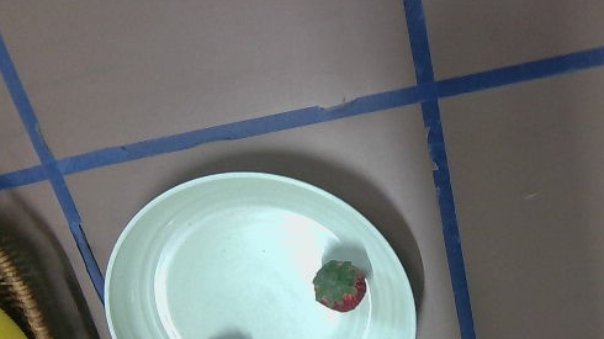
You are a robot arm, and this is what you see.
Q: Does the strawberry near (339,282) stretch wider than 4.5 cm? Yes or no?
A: no
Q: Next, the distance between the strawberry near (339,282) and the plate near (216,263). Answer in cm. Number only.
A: 8.5
